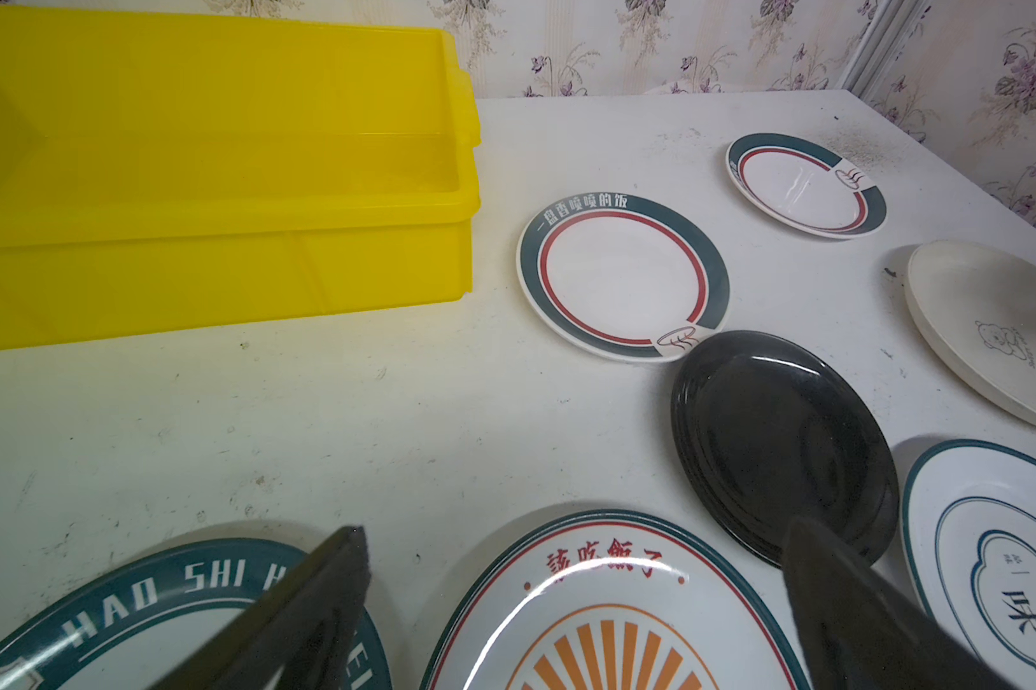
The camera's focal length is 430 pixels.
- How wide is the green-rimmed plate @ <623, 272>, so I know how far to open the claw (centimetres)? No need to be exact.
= 18
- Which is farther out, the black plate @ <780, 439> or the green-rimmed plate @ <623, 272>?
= green-rimmed plate
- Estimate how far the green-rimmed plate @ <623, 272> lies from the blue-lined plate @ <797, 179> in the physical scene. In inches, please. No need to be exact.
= 11
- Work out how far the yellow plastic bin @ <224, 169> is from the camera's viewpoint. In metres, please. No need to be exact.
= 0.37
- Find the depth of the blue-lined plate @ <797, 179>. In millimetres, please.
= 507
